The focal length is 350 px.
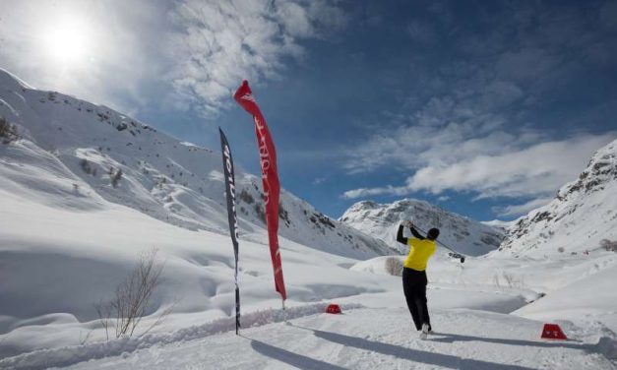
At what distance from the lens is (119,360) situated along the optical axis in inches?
178

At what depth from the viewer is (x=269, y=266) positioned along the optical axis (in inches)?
759

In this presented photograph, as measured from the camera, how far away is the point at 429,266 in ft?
110

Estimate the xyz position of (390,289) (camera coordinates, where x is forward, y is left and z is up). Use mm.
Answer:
(18625, -4377, -5616)

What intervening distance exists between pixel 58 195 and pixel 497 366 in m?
26.4

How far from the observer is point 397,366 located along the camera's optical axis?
14.2ft

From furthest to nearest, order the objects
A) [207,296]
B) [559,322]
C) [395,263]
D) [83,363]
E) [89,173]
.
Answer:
[89,173], [395,263], [207,296], [559,322], [83,363]

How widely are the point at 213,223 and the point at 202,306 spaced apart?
3352cm

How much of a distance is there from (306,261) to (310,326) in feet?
63.0

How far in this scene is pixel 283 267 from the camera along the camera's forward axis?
810 inches

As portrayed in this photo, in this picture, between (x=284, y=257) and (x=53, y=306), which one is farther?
(x=284, y=257)

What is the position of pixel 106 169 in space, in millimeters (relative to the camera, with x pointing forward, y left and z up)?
(42000, 24379, 1843)

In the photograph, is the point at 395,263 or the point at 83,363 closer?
the point at 83,363

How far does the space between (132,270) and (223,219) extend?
117ft

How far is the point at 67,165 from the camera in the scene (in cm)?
3853

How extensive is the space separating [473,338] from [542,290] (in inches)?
734

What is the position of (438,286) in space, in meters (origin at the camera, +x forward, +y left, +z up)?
(23.36, -8.73, -6.85)

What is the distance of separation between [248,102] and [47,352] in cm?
560

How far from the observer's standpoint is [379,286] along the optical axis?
18.7 m

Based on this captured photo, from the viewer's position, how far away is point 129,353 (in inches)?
188

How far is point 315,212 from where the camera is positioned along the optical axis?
251 ft

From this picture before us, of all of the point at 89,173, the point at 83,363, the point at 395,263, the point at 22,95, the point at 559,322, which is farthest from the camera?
the point at 22,95

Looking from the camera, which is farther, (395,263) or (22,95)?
(22,95)
